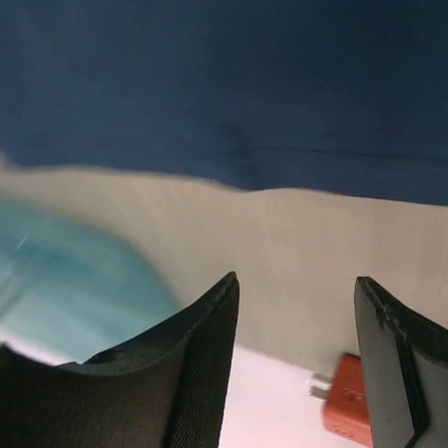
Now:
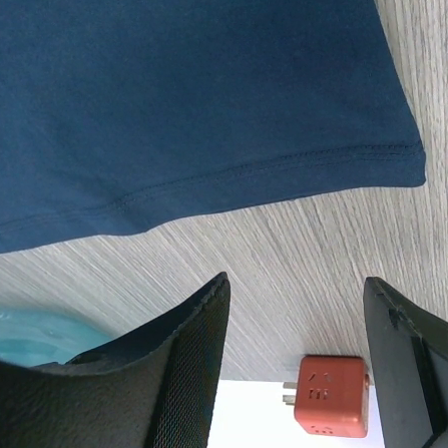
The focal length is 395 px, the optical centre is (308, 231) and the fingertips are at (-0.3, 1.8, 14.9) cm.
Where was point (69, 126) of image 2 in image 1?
[227, 65]
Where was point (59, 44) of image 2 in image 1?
out of view
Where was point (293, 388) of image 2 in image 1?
[324, 382]
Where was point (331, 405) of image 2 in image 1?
[361, 411]
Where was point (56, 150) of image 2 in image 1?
[202, 86]
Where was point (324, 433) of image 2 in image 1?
[344, 435]
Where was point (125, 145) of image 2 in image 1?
[280, 100]
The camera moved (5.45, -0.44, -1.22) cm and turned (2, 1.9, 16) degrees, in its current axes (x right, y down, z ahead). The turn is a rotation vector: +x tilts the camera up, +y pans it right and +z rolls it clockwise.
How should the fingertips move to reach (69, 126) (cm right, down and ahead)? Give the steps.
Same point in image 1: (227, 65)
Lens distortion: small
Corrected for the turn = (227, 65) rotated by (-2, -1.9, -16) degrees = (174, 110)
Parallax in x = 174 - 69 = 105 px
Pixels from centre = 174 - 308 = -134 px
Depth = (focal length × move right - pixels from centre × move ahead) / parallax = (395 × 5.45 - (-134) × (-1.22)) / 105 = (2152.75 - 163.48) / 105 = 1989.27 / 105 = 18.9 cm
Right of the camera ≈ -11.6 cm
Down from the camera ≈ -5.1 cm
From the fingertips = (right, down, depth) - fingertips = (-11.6, -5.1, 18.9) - (-0.3, 1.8, 14.9) = (-11.3, -6.9, 4.0) cm
Between the fingers? no
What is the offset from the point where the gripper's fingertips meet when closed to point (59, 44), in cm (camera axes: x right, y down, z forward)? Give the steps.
Same point in image 1: out of view, so can't triangulate
Depth by eye ≈ 15.1 cm
Right of the camera ≈ -9.7 cm
Down from the camera ≈ -7.3 cm
From the fingertips = (right, down, depth) - fingertips = (-9.7, -7.3, 15.1) - (-0.3, 1.8, 14.9) = (-9.4, -9.1, 0.2) cm
Between the fingers? no
